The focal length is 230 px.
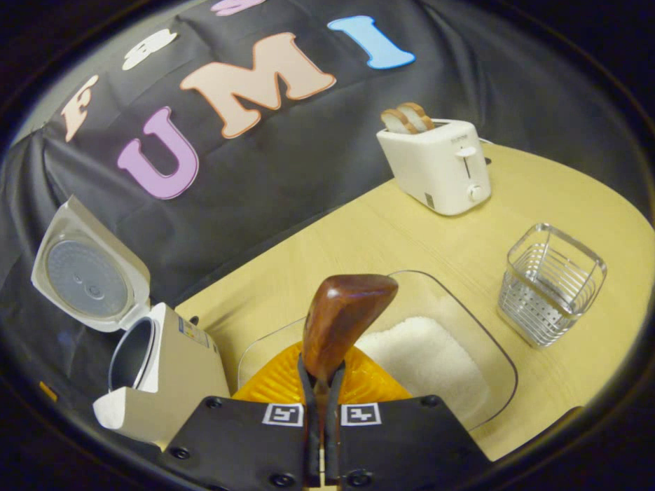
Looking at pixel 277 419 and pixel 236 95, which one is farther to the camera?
pixel 236 95

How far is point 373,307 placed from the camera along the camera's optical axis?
7.8 cm

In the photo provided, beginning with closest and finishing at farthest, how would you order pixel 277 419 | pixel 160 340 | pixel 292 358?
pixel 277 419 → pixel 292 358 → pixel 160 340

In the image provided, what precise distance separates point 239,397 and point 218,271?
731mm

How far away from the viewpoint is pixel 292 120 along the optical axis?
0.510 m

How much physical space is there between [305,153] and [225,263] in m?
0.480

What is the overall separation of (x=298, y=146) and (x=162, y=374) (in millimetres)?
623

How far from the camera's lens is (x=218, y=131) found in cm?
48.4

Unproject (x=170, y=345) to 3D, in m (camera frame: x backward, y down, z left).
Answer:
(-0.199, 0.139, 0.193)

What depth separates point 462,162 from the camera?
0.275 m

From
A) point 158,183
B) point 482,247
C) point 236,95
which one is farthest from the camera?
point 158,183

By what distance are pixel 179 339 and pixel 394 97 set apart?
78.6 cm

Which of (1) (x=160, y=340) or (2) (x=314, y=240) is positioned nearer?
(1) (x=160, y=340)

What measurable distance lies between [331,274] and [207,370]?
28.0cm

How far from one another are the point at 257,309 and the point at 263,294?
4.3cm

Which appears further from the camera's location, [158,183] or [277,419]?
[158,183]

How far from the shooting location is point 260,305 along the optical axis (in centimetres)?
42.2

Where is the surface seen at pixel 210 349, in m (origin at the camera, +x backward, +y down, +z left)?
(-0.282, 0.185, 0.184)

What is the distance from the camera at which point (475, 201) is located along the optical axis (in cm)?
31.5

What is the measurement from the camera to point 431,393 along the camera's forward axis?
15.8cm

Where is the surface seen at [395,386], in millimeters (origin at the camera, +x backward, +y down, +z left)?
(-81, 74, -32)

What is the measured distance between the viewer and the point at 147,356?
0.156 m

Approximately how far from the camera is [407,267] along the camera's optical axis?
13.31 inches
